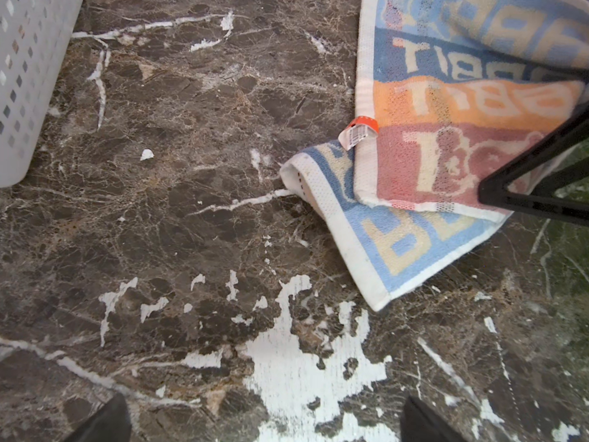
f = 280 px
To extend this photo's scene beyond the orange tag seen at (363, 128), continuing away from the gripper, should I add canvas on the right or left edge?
right
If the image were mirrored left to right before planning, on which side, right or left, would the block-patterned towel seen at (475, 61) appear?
left
